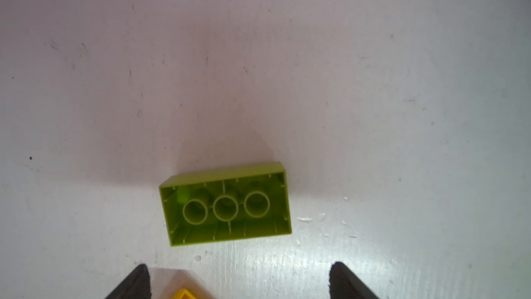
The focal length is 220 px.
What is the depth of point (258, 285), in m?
0.142
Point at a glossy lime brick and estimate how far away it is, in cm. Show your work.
Pixel: (231, 203)
Endpoints: (164, 211), (287, 197)
Span in pixels = sqrt((287 - 164)^2 + (211 - 197)^2) = 124 px
Actual span ≈ 6.4 cm
Distance = focal length * actual span / span in pixels = 220 * 6.4 / 124 = 11.4 cm
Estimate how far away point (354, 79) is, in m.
0.116
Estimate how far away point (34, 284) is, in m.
0.152
